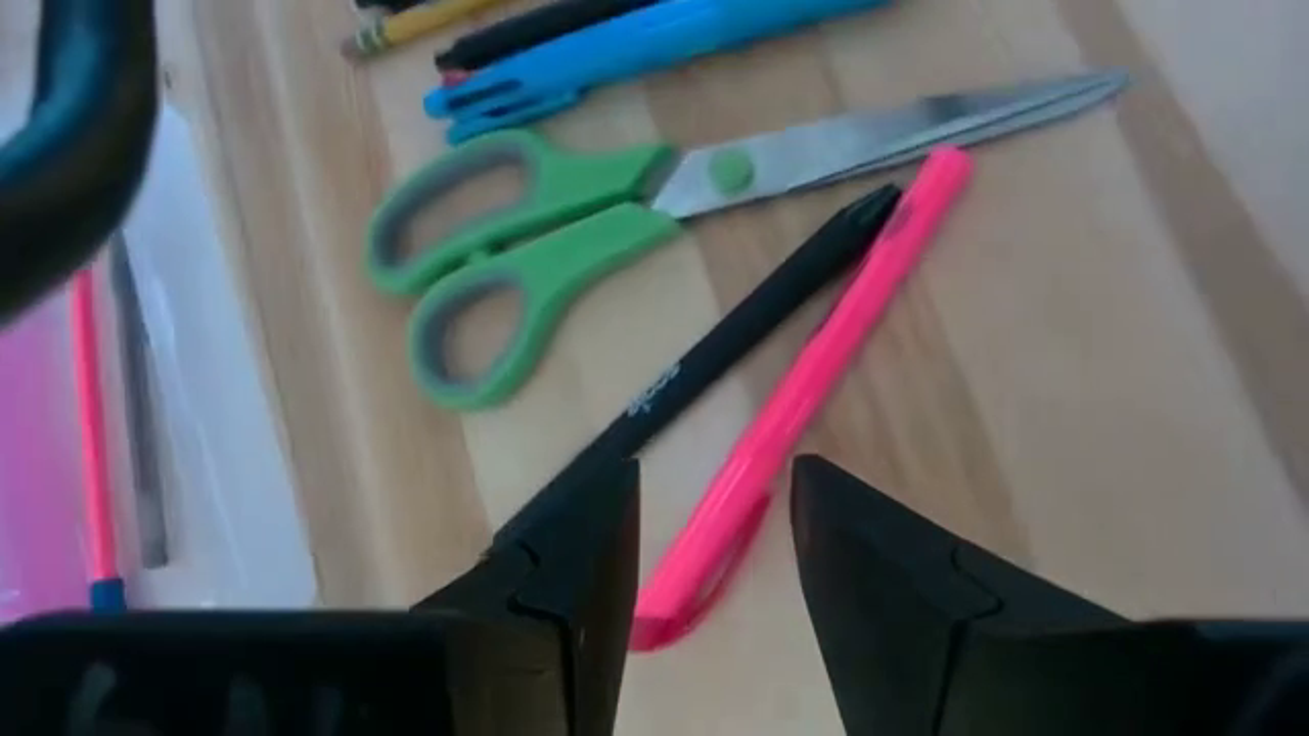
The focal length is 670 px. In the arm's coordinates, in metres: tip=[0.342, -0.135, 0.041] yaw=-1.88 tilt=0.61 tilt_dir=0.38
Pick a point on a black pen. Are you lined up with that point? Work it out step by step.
Black pen: at (704, 358)
Going straight down, the gripper lands at: (783, 479)
Error right in the picture ≈ -0.019 m
Error up in the picture ≈ 0.027 m
Picture right, in the arm's axes = (cos(yaw), sin(yaw)) = (cos(-1.88), sin(-1.88)) = (-0.304, -0.953)
Picture up, in the arm's axes = (-sin(yaw), cos(yaw)) = (0.953, -0.304)
Move = error right × picture right + error up × picture up = -0.019 × (-0.304, -0.953) + 0.027 × (0.953, -0.304) = (0.032, 0.010) m
Goal = tip + move = (0.342, -0.135) + (0.032, 0.010) = (0.374, -0.125) m
Length of the move = √(0.032² + 0.010²) = 0.034 m
Lined up (within 0.02 m)? 0.034 ≥ 0.02, so no
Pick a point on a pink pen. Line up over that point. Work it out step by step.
Pink pen: at (806, 389)
Going straight down, the gripper lands at: (783, 479)
Error right in the picture ≈ 0.005 m
Error up in the picture ≈ 0.020 m
Picture right, in the arm's axes = (cos(yaw), sin(yaw)) = (cos(-1.88), sin(-1.88)) = (-0.304, -0.953)
Picture up, in the arm's axes = (-sin(yaw), cos(yaw)) = (0.953, -0.304)
Move = error right × picture right + error up × picture up = 0.005 × (-0.304, -0.953) + 0.020 × (0.953, -0.304) = (0.018, -0.011) m
Goal = tip + move = (0.342, -0.135) + (0.018, -0.011) = (0.360, -0.146) m
Length of the move = √(0.018² + (-0.011)²) = 0.021 m
Already lined up (within 0.02 m)? 0.021 ≥ 0.02, so no
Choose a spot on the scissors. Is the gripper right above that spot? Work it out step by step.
Scissors: at (612, 215)
Going straight down, the gripper lands at: (783, 479)
Error right in the picture ≈ -0.042 m
Error up in the picture ≈ 0.066 m
Picture right, in the arm's axes = (cos(yaw), sin(yaw)) = (cos(-1.88), sin(-1.88)) = (-0.304, -0.953)
Picture up, in the arm's axes = (-sin(yaw), cos(yaw)) = (0.953, -0.304)
Move = error right × picture right + error up × picture up = -0.042 × (-0.304, -0.953) + 0.066 × (0.953, -0.304) = (0.076, 0.020) m
Goal = tip + move = (0.342, -0.135) + (0.076, 0.020) = (0.418, -0.115) m
Length of the move = √(0.076² + 0.020²) = 0.079 m
Lined up (within 0.02 m)? 0.079 ≥ 0.02, so no
